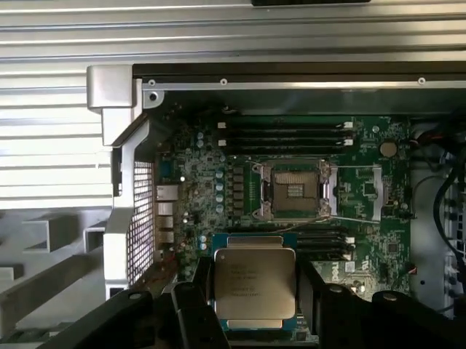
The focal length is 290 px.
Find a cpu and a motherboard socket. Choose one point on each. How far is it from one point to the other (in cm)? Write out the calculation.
Cpu: at (255, 282), depth ≈ 13.4 cm
Motherboard socket: at (295, 190), depth ≈ 34.8 cm
Offset in the image plane ≈ 7.3 cm
Depth offset = 34.8 − 13.4 = 21.4 cm
Distance = √(offset in the image plane² + depth offset²) = √(7.3² + 21.4²) = 22.6 cm
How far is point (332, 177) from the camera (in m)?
0.34
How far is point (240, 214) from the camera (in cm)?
34.7
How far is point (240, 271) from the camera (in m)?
0.14
